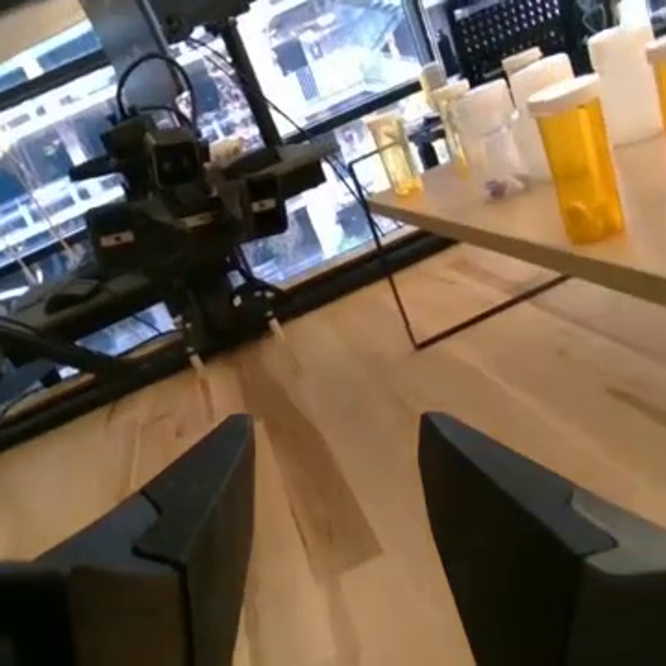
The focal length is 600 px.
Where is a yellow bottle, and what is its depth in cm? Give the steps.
Pixel: (567, 104)
Edge pixels: (560, 84), (607, 236)
Apparent size = √((607 - 560)² + (236 - 84)²) = 159 px
Actual size ≈ 6.3 cm
Distance = focal length · actual size / apparent size = 600 · 6.3 / 159 = 23.8 cm
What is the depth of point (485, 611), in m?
0.080
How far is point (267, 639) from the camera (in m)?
0.321
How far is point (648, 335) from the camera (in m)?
0.435
